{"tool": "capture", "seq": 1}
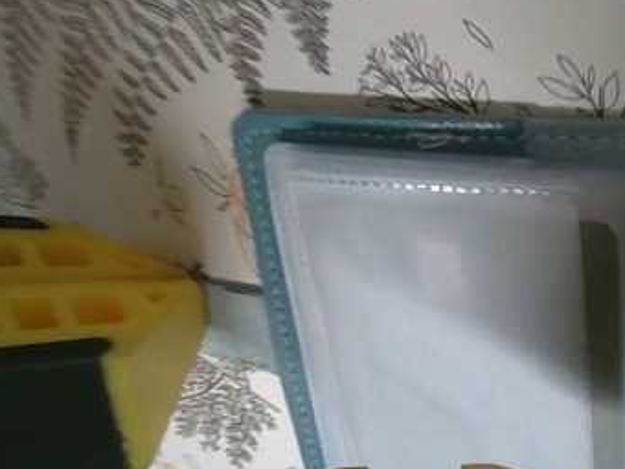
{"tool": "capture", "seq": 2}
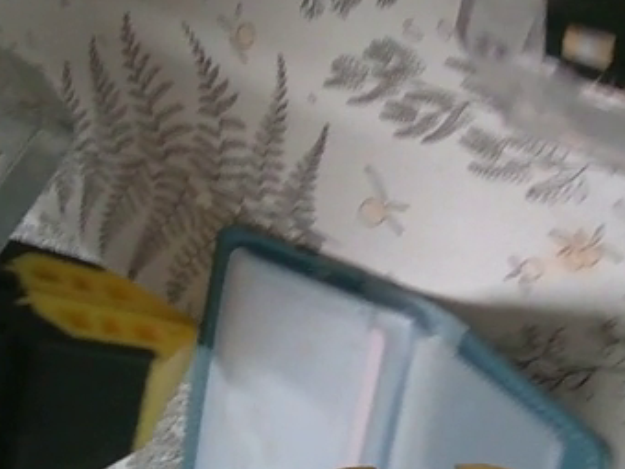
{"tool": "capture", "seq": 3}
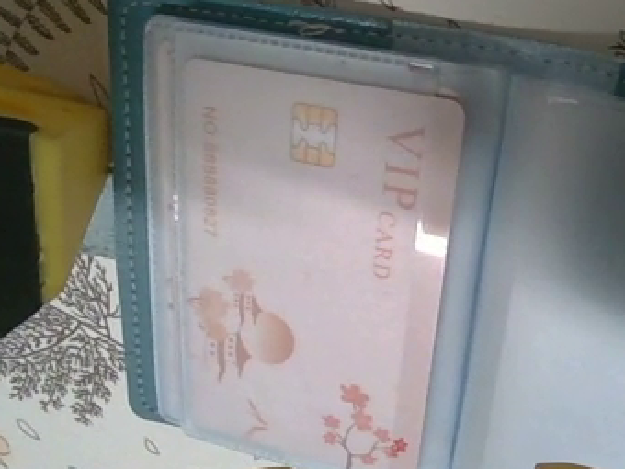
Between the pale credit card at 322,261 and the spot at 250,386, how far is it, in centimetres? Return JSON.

{"estimate_cm": 3.8}

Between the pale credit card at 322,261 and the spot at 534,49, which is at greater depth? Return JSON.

{"estimate": "pale credit card at 322,261"}

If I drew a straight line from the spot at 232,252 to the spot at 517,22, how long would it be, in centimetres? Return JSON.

{"estimate_cm": 7.2}

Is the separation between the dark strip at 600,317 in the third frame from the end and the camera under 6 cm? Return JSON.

{"estimate": false}

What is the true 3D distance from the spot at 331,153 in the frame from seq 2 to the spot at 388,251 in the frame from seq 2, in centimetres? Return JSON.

{"estimate_cm": 3.6}

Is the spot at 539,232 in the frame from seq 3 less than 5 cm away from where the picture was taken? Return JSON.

{"estimate": false}

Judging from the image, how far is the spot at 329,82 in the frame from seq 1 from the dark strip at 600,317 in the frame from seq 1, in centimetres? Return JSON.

{"estimate_cm": 6.0}

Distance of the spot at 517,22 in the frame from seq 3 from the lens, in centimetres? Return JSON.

{"estimate_cm": 12.2}

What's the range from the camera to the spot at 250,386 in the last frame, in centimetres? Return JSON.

{"estimate_cm": 16.1}

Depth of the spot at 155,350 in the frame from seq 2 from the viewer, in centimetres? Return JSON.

{"estimate_cm": 21.6}

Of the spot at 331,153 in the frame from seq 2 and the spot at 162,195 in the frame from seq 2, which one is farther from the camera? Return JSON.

{"estimate": "spot at 162,195 in the frame from seq 2"}

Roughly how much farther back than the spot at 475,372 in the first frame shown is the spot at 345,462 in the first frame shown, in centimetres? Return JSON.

{"estimate_cm": 3.8}

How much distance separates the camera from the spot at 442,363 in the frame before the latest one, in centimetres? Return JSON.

{"estimate_cm": 19.9}

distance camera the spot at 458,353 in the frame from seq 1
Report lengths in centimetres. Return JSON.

{"estimate_cm": 12.5}

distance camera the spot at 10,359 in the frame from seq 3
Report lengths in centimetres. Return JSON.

{"estimate_cm": 20.5}

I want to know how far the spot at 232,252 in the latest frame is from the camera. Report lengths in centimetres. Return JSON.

{"estimate_cm": 15.0}

